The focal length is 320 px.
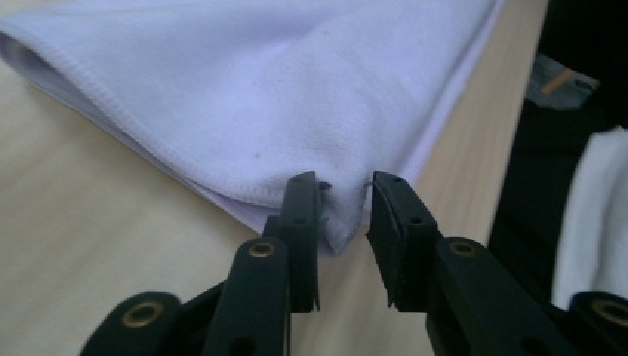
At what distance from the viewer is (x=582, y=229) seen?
0.730 feet

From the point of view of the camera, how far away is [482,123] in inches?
8.36

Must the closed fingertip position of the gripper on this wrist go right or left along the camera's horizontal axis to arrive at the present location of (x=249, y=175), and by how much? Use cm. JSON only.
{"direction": "left", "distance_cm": 3.5}

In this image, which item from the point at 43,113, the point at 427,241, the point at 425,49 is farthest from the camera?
the point at 425,49

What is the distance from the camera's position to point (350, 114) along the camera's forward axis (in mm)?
142

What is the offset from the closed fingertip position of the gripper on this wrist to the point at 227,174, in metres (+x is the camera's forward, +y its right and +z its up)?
(0.009, -0.043, 0.008)

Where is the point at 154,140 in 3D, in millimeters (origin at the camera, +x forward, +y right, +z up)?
(119, -59, 14)

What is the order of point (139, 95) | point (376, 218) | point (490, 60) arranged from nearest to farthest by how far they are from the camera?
1. point (376, 218)
2. point (139, 95)
3. point (490, 60)

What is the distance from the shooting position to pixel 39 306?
0.372 feet

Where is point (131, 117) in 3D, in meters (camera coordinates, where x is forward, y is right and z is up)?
(0.116, -0.066, 0.022)

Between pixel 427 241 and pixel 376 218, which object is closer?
pixel 427 241

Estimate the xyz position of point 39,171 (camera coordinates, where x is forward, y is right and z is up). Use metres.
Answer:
(0.136, -0.117, 0.003)

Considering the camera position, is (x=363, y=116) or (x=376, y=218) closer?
(x=376, y=218)

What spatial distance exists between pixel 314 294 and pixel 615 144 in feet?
1.105

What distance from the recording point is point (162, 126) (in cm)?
12.7

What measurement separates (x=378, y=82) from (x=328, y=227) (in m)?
0.093

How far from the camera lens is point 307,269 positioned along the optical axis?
7.4cm

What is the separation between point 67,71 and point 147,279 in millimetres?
80

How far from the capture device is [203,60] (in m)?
0.155

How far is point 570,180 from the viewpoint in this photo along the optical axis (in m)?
0.262

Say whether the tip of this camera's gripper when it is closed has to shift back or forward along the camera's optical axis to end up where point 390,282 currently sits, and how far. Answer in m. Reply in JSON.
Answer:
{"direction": "back", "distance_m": 0.027}

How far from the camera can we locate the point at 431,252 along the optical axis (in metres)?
0.076

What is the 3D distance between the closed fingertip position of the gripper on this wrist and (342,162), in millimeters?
19

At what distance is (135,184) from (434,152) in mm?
160

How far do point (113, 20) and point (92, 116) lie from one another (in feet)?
0.141

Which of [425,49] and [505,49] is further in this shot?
[505,49]
